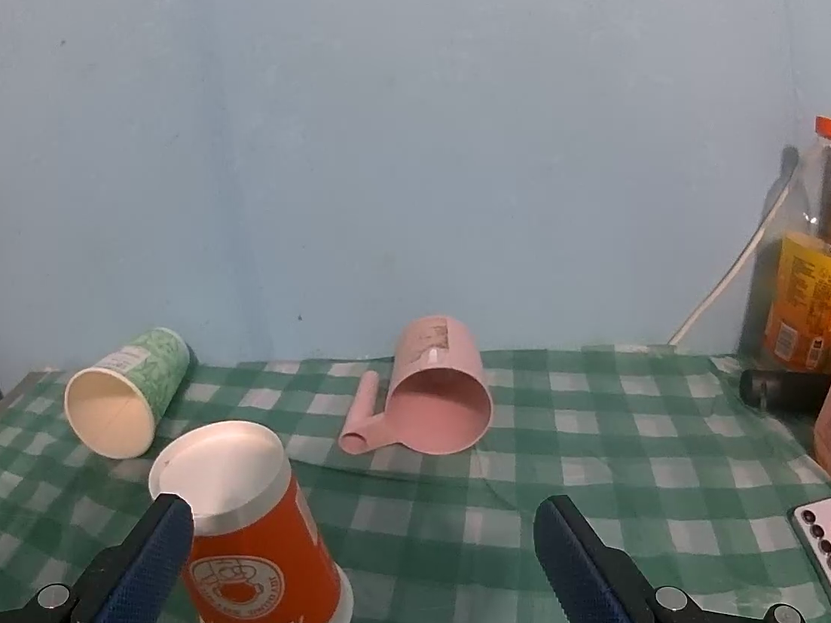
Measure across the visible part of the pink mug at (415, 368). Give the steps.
Physical size ≈ 10.0 cm
Opposite edges: (415, 320), (415, 450)
Size in pixels = 450 − 320 = 130 px
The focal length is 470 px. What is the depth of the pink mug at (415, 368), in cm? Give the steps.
Depth = focal length × physical size / size in pixels = 470 × 10.0 / 130 = 36.2 cm
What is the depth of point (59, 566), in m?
0.249
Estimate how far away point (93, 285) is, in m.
0.449
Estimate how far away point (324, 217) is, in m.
0.387
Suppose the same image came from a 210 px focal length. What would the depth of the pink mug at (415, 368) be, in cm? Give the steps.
Depth = focal length × physical size / size in pixels = 210 × 10.0 / 130 = 16.2 cm
